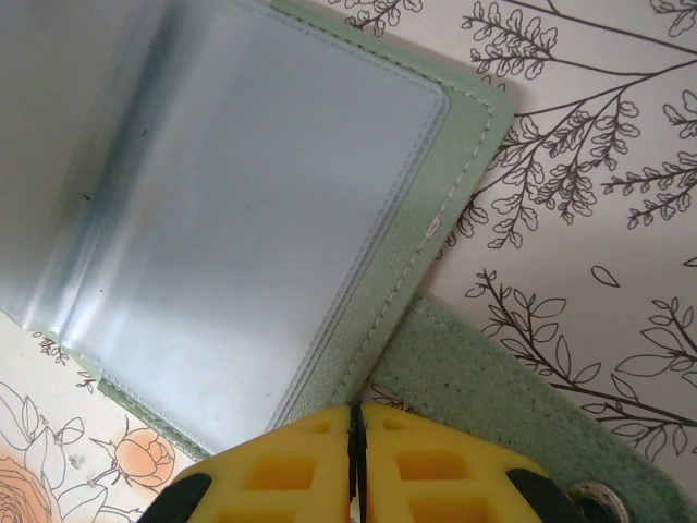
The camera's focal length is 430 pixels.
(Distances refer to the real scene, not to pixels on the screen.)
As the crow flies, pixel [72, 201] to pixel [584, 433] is 5.1 inches.
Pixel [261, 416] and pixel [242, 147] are 2.5 inches apart.
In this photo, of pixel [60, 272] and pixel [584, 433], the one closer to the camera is pixel [584, 433].
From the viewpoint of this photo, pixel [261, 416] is 4.0 inches away.
